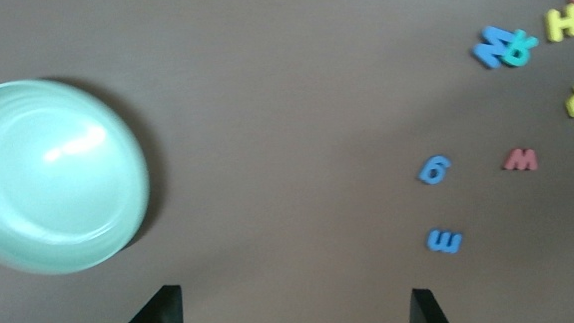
Input: How far forward must the end effector still travel before its fingertips come level with the green plate at (64,178)?
Output: 9.6 inches
Input: what sideways move puts the gripper in line with the green plate at (64,178)?
Output: 10.3 inches to the left
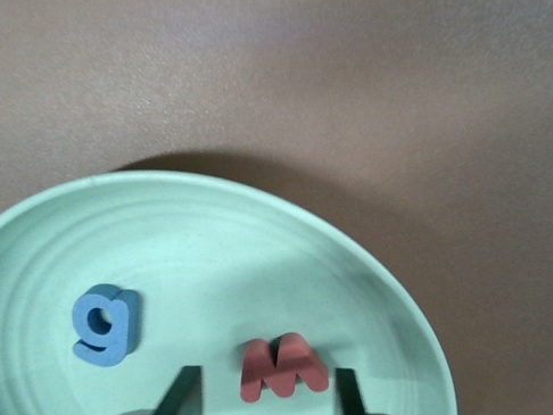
Input: what sideways move puts the gripper in line with the green plate at (30,255)?
Output: 3.5 inches to the left
